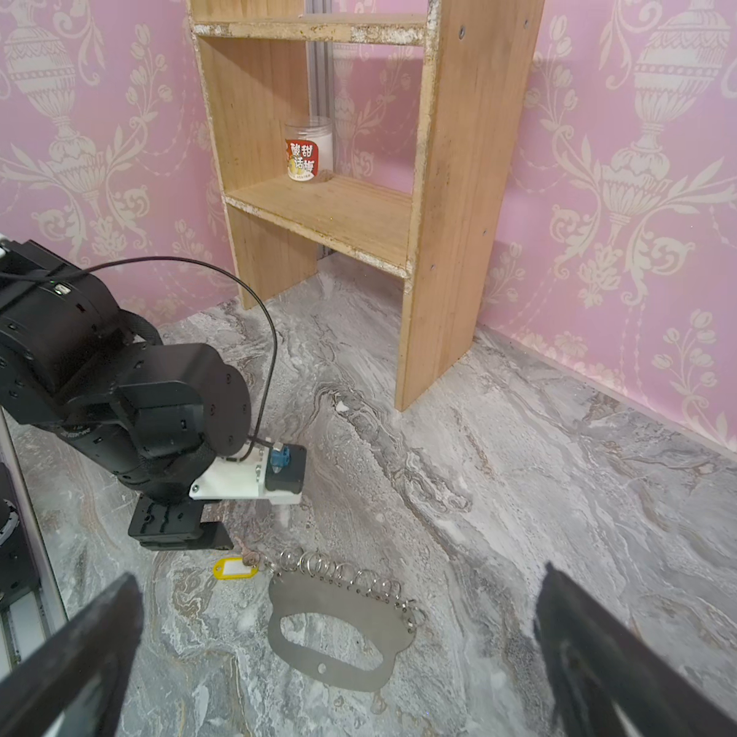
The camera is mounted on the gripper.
> Where does the yellow key tag at <230, 569> sit laterally compared with the fingertips?
A) left by 11.2 centimeters
B) right by 11.2 centimeters
A
